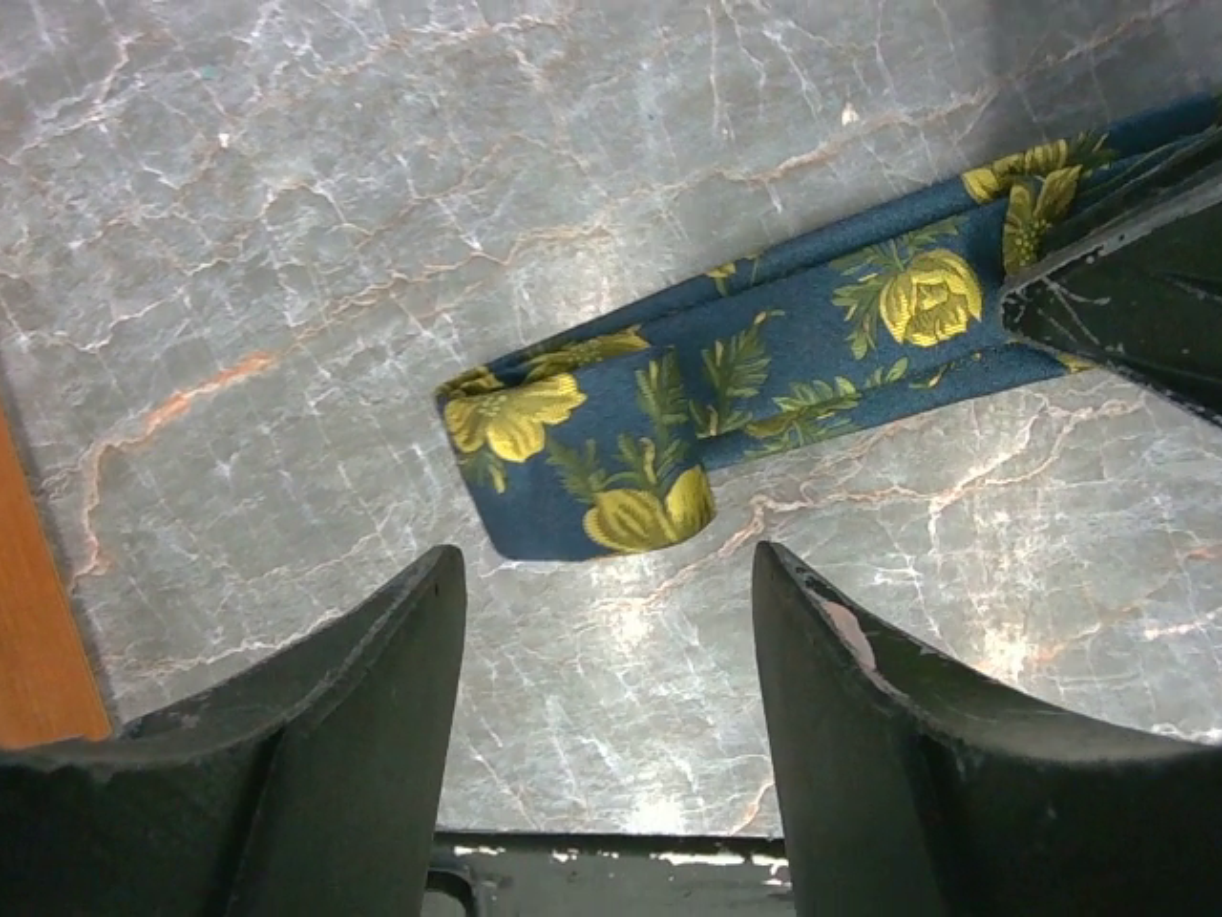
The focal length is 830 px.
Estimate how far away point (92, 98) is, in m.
0.242
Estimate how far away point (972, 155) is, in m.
0.204
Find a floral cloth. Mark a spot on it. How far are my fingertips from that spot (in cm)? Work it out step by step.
Where the fingertips would meet: pixel (605, 564), depth ≈ 14.9 cm
Floral cloth: pixel (831, 335), depth ≈ 20.6 cm
Forward = object depth - fingertip depth = 20.6 - 14.9 = 5.7 cm
Right of the fingertips ≈ 5.6 cm
Down from the fingertips ≈ -5.0 cm
Total distance = √(forward² + right² + down²) = √(5.7² + 5.6² + (-5.0)²) = 9.4 cm
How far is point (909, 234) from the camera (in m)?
0.204
